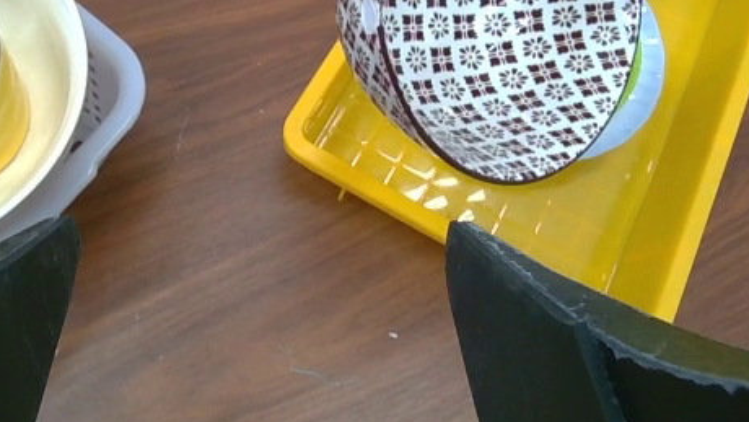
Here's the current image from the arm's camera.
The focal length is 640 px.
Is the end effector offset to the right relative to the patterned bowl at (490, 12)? nope
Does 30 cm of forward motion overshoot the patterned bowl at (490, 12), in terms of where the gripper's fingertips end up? yep
